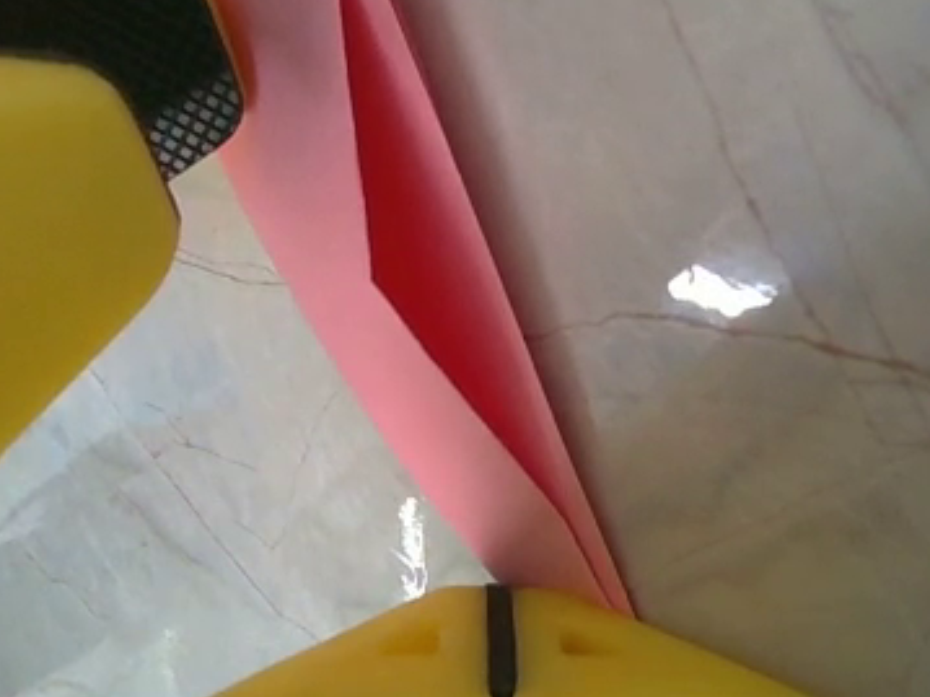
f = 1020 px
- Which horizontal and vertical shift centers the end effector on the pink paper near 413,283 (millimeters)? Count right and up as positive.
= -8, 33
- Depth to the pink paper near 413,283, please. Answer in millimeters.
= 86
